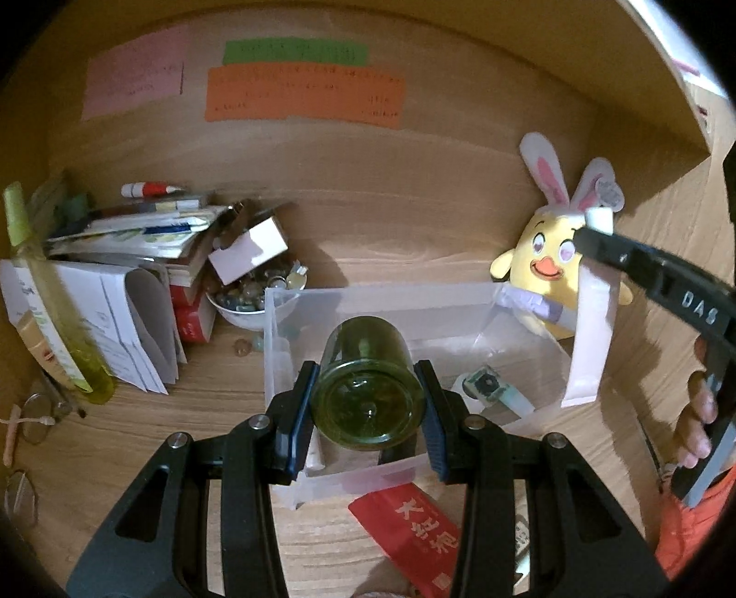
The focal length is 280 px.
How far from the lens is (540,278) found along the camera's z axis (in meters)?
0.30

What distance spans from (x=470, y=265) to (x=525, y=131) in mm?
216

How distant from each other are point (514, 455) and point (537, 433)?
22.3cm

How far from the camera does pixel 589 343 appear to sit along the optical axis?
15.0 cm

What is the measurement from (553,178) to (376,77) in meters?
0.26

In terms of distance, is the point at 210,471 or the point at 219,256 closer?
the point at 210,471

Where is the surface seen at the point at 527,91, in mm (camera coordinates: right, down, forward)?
(204, -264, 247)

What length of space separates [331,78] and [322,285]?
0.25 metres

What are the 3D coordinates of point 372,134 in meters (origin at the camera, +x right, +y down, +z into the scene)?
(0.005, -0.174, 0.266)

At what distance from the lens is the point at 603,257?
0.12m

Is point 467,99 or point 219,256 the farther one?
point 467,99

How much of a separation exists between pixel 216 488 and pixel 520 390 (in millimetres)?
306

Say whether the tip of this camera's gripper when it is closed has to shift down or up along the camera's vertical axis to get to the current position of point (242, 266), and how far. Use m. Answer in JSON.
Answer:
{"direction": "up", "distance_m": 0.064}

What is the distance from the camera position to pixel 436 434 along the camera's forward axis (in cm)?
7.7

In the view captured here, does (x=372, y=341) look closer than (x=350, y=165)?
Yes

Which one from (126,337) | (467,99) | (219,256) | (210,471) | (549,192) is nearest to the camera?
(210,471)

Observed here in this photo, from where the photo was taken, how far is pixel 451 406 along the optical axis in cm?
8.5

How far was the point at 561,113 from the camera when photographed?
26.6cm

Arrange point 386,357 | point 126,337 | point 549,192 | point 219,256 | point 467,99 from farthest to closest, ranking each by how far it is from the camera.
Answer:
point 549,192 → point 467,99 → point 219,256 → point 126,337 → point 386,357

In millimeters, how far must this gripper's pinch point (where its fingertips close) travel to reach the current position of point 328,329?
143

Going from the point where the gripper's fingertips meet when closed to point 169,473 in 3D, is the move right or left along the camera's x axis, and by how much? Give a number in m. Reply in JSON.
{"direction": "left", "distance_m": 0.052}

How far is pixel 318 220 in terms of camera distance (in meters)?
0.31

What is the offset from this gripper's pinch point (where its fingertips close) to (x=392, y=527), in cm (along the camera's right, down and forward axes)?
(1.7, 12.3, 1.6)

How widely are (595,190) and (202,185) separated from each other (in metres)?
0.49

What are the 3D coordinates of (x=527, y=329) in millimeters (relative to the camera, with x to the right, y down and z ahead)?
(169, 34, 263)

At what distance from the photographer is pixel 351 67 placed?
0.21 m

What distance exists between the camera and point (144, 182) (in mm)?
222
